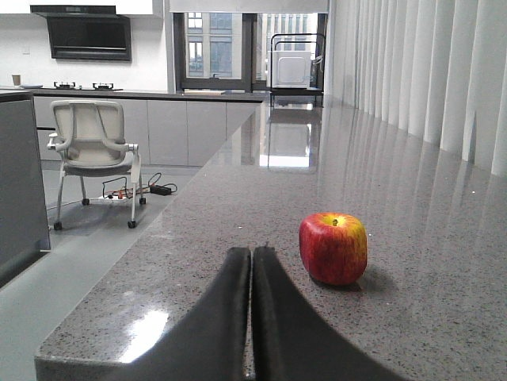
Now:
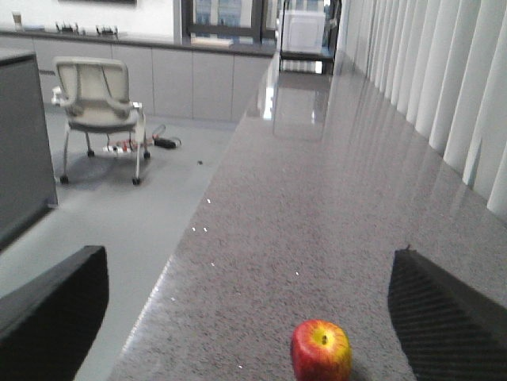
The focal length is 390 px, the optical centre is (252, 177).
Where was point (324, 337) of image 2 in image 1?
[334, 221]
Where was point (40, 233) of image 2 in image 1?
[30, 275]
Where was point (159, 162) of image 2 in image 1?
[155, 207]
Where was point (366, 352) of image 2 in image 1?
[383, 260]
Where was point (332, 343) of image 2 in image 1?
[344, 222]
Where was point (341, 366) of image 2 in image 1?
[356, 242]
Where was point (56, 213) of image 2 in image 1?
[49, 257]
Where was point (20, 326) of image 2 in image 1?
on the gripper
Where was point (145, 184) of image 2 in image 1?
[140, 227]
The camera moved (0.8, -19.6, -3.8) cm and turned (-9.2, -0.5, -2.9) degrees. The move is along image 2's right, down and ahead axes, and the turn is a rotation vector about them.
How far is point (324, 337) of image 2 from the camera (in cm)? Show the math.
Match in image 1: (334, 221)
Lens distortion: small
Without the rotation = (334, 221) rotated by (9.2, 0.5, 2.9) degrees = (336, 162)
Disparity in y = 162 - 337 = -175 px
Pixels from centre = 162 - 177 = -15 px
Depth = (focal length · move down - pixels from centre · move ahead) / disparity = (390 · (-19.6) - (-15) · (-3.8)) / (-175) = (-7644 - 57) / (-175) = -7701 / (-175) = 44.0 cm
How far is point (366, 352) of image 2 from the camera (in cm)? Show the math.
Match in image 1: (383, 260)
Lens distortion: small
Without the rotation = (383, 260) rotated by (9.2, 0.5, 2.9) degrees = (381, 203)
Disparity in y = 203 - 352 = -149 px
Pixels from centre = 203 - 177 = 26 px
Depth = (focal length · move down - pixels from centre · move ahead) / disparity = (390 · (-19.6) - 26 · (-3.8)) / (-149) = (-7644 - (-98.8)) / (-149) = -7545.2 / (-149) = 50.6 cm
